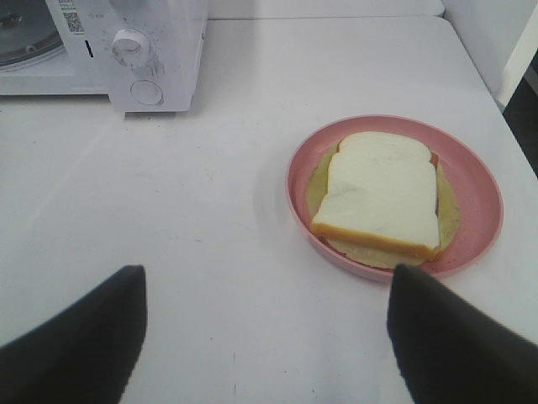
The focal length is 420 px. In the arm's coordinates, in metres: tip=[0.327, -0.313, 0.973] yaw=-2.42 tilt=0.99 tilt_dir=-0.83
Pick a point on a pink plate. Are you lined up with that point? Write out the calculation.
Pink plate: at (483, 180)
Spot straight below the gripper: below the image
Error right in the image ≈ 0.221 m
Error up in the image ≈ 0.210 m
Image right, in the arm's axes = (cos(yaw), sin(yaw)) = (cos(-2.42), sin(-2.42)) = (-0.751, -0.661)
Image up, in the arm's axes = (-sin(yaw), cos(yaw)) = (0.661, -0.751)
Move = error right × image right + error up × image up = 0.221 × (-0.751, -0.661) + 0.210 × (0.661, -0.751) = (-0.027, -0.304) m
New position = tip + move = (0.327, -0.313) + (-0.027, -0.304) = (0.300, -0.617) m
Length of the move = √((-0.027)² + (-0.304)²) = 0.305 m
Lined up (within 0.02 m)? 0.305 ≥ 0.02, so no
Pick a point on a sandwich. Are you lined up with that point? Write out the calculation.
Sandwich: at (383, 193)
Spot straight below the gripper: below the image
Error right in the image ≈ 0.108 m
Error up in the image ≈ 0.177 m
Image right, in the arm's axes = (cos(yaw), sin(yaw)) = (cos(-2.42), sin(-2.42)) = (-0.751, -0.661)
Image up, in the arm's axes = (-sin(yaw), cos(yaw)) = (0.661, -0.751)
Move = error right × image right + error up × image up = 0.108 × (-0.751, -0.661) + 0.177 × (0.661, -0.751) = (0.036, -0.204) m
New position = tip + move = (0.327, -0.313) + (0.036, -0.204) = (0.363, -0.517) m
Length of the move = √(0.036² + (-0.204)²) = 0.207 m
Lined up (within 0.02 m)? 0.207 ≥ 0.02, so no
